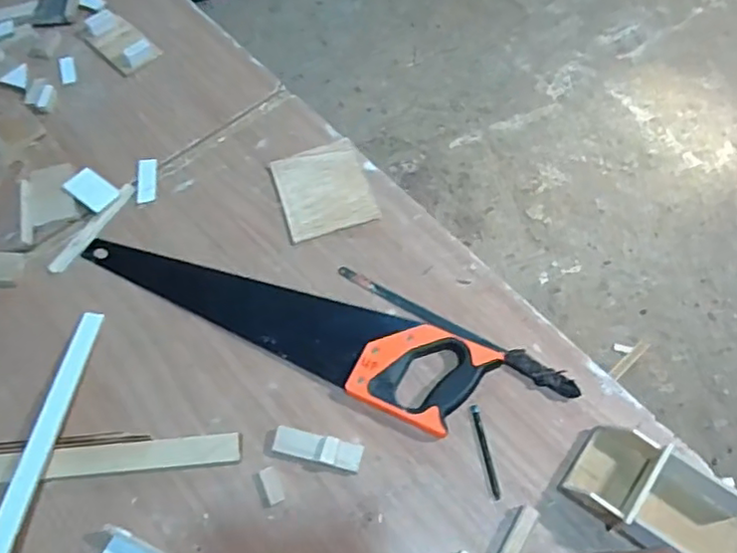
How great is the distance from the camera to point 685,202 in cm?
173.3

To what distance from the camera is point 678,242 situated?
1.67 metres

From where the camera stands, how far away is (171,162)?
881 mm

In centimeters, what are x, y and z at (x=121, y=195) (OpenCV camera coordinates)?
(-33.4, -10.9, 85.7)

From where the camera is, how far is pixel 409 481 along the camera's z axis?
0.66 meters

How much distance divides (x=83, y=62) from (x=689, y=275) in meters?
1.47

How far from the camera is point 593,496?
1.955 ft

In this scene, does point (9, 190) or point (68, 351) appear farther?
point (9, 190)

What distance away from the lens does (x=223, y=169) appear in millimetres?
872

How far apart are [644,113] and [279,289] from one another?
5.139ft

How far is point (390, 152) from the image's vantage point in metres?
1.86

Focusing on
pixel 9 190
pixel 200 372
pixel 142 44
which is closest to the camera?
pixel 200 372

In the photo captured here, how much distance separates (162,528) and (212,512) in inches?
2.04

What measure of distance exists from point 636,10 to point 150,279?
6.850 feet

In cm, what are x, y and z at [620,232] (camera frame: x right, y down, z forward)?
(68.8, -12.0, 169.7)

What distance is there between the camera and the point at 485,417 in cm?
68.5

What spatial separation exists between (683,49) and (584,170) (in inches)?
28.17

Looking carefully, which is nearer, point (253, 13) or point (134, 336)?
point (134, 336)

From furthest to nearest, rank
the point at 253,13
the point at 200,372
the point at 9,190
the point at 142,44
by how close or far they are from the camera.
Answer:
the point at 253,13 → the point at 142,44 → the point at 9,190 → the point at 200,372

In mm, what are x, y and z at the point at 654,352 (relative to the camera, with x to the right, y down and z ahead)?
(699, 186, 1504)

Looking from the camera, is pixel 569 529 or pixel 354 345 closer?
pixel 569 529

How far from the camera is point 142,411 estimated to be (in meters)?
0.71

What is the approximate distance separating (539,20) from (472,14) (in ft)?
0.78
